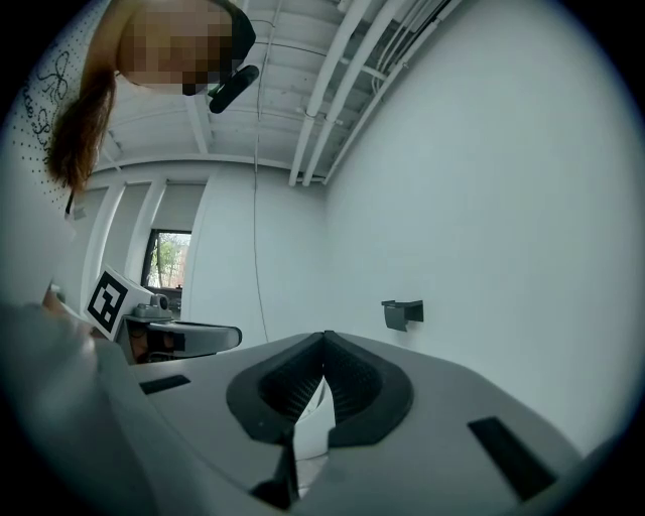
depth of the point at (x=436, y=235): 562 millimeters.
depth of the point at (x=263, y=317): 1390 millimeters.
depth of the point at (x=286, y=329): 1430 millimeters.
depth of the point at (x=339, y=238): 1494 millimeters.
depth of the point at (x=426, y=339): 546 millimeters.
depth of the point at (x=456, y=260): 476 millimeters.
